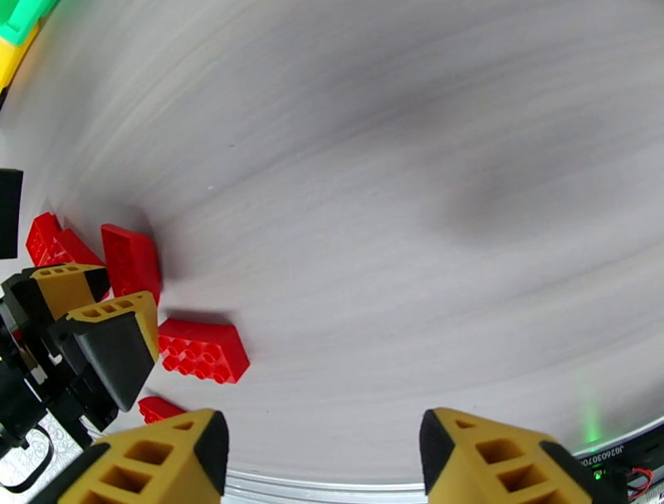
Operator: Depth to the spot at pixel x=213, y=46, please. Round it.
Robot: 13 cm
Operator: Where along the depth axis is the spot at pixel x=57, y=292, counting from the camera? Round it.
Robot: 17 cm
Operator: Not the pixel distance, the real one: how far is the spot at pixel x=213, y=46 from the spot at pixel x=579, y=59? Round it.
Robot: 16 cm
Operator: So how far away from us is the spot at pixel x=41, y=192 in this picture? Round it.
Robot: 23 cm
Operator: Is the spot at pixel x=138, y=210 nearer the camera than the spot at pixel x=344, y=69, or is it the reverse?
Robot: the spot at pixel x=344, y=69
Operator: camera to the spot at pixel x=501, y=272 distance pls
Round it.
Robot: 14 cm
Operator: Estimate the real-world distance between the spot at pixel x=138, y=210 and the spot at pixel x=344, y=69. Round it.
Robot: 15 cm
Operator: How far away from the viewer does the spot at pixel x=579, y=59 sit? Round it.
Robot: 9 cm
